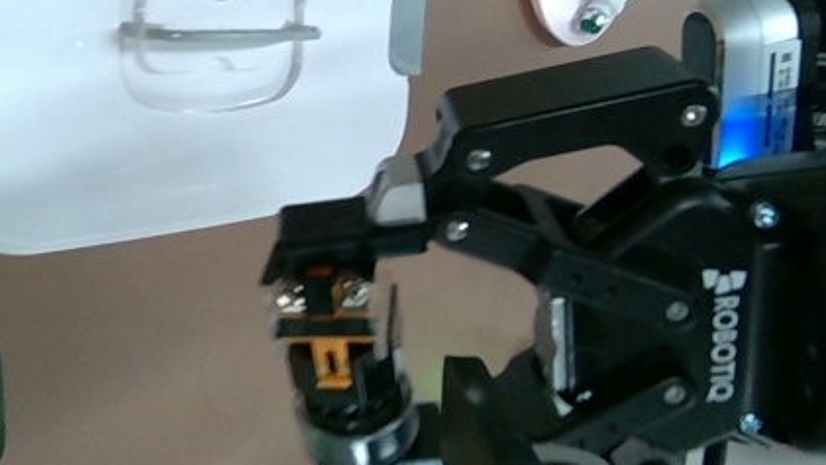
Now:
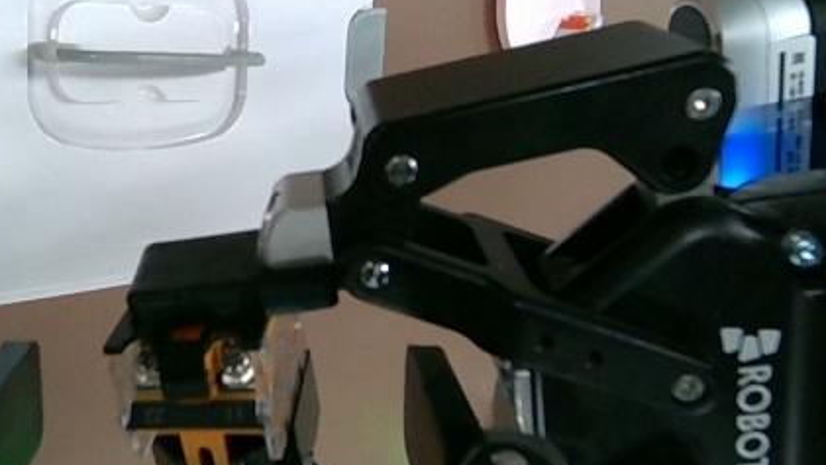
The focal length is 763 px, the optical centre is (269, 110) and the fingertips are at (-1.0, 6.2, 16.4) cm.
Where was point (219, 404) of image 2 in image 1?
[342, 321]
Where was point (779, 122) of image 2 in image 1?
[769, 108]
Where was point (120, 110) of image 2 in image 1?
[195, 79]
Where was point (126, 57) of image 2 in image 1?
[203, 35]
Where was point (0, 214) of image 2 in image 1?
[99, 169]
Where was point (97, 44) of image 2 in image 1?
[178, 23]
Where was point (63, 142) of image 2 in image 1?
[149, 107]
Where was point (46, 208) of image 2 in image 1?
[135, 164]
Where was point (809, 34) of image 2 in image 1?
[796, 38]
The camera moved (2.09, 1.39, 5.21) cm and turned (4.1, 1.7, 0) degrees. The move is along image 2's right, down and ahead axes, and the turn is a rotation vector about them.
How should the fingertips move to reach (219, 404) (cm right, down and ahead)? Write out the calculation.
Same point in image 1: (342, 321)
Lens distortion: small
Without the rotation = (342, 321) rotated by (-4.1, -1.7, 0) degrees = (321, 380)
Parallax in x = 321 - 219 = 102 px
Pixels from centre = 321 - 269 = 52 px
Depth = (focal length · move right - pixels from centre · move ahead) / parallax = (763 · 2.09 - 52 · 5.21) / 102 = (1594.67 - 270.92) / 102 = 1323.75 / 102 = 13.0 cm
Right of the camera = (x - centre x) · depth / focal length = (219 - 269) · 13.0 / 763 = -0.9 cm
Down from the camera = (y - centre y) · depth / focal length = (404 - 110) · 13.0 / 763 = 5.0 cm
Offset = (right, down, depth) - fingertips = (-0.9, 5.0, 13.0) - (-1.0, 6.2, 16.4) = (0.1, -1.2, -3.4) cm
Is that point where the fingertips would close? maybe
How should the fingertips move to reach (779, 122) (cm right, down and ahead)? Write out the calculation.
Same point in image 1: (769, 108)
Lens distortion: small
Without the rotation = (769, 108) rotated by (-4.1, -1.7, 0) degrees = (738, 162)
Parallax in x = 738 - 779 = -41 px
Pixels from centre = 738 - 269 = 469 px
Depth = (focal length · move right - pixels from centre · move ahead) / parallax = (763 · 2.09 - 469 · 5.21) / (-41) = (1594.67 - 2443.49) / (-41) = -848.82 / (-41) = 20.7 cm
Right of the camera ≈ 14.0 cm
Down from the camera ≈ 0.3 cm
Offset = (right, down, depth) - fingertips = (14.0, 0.3, 20.7) - (-1.0, 6.2, 16.4) = (15.0, -5.9, 4.3) cm
Is that point where the fingertips would close? no
